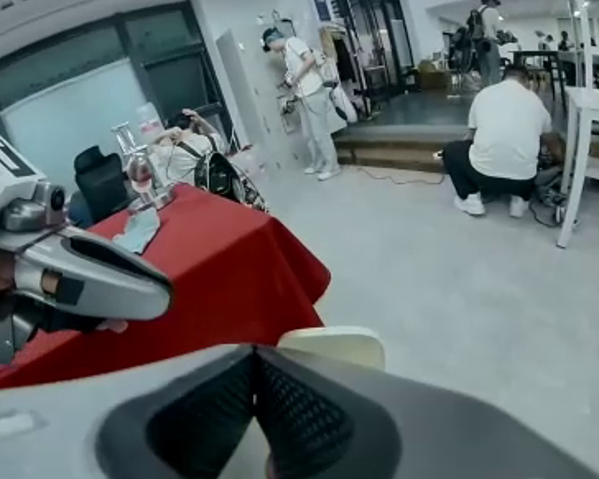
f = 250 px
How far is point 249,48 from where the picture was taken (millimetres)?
2259
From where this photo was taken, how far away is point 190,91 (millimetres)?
2659
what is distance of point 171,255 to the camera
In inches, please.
13.9
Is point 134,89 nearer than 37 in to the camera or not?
no
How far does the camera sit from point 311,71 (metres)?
2.111
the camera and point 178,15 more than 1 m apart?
yes
